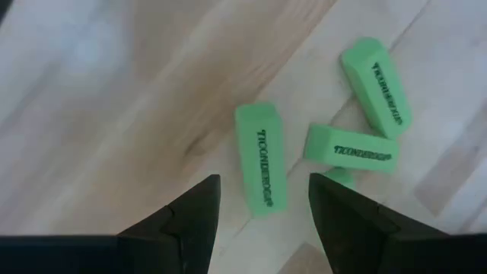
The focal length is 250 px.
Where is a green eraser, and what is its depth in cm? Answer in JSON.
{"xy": [367, 64], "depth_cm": 13.2}
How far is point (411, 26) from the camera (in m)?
0.149
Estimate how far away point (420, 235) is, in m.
0.057
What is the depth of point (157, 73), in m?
0.115
